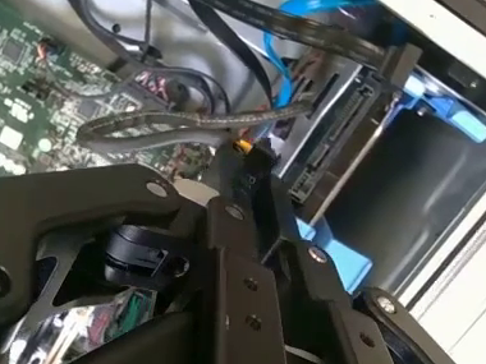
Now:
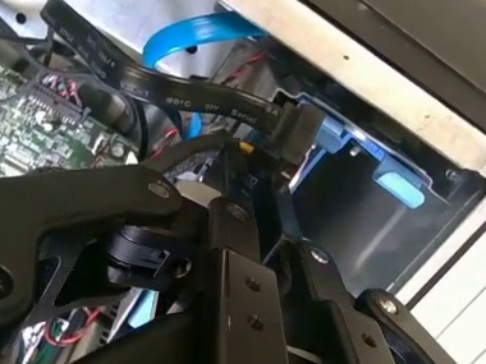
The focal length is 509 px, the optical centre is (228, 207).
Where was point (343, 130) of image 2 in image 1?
[419, 86]
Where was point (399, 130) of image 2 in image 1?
[471, 75]
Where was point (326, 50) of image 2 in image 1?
[418, 11]
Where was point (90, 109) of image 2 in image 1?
[174, 102]
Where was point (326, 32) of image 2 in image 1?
out of view
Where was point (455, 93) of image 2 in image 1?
out of view
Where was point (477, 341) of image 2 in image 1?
out of view
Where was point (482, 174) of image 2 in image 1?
out of view
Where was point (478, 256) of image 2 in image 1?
out of view
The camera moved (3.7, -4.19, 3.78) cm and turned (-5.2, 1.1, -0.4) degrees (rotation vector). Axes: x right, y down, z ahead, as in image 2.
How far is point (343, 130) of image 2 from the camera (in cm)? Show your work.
In image 1: (419, 86)
Lens distortion: small
With the camera's turn undone = (419, 86) rotated by (5.2, -1.1, 0.4) degrees = (414, 38)
Disparity in y = 38 - 130 = -92 px
Pixels from centre = 38 - 207 = -169 px
Depth = (focal length × move down - pixels from centre × move ahead) / disparity = (509 × (-4.19) - (-169) × 3.78) / (-92) = (-2132.71 - (-638.82)) / (-92) = -1493.89 / (-92) = 16.2 cm
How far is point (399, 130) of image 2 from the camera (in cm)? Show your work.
In image 1: (471, 75)
Lens distortion: small
With the camera's turn undone = (471, 75) rotated by (5.2, -1.1, 0.4) degrees = (467, 28)
Disparity in y = 28 - 130 = -102 px
Pixels from centre = 28 - 207 = -179 px
Depth = (focal length × move down - pixels from centre × move ahead) / disparity = (509 × (-4.19) - (-179) × 3.78) / (-102) = (-2132.71 - (-676.62)) / (-102) = -1456.09 / (-102) = 14.3 cm
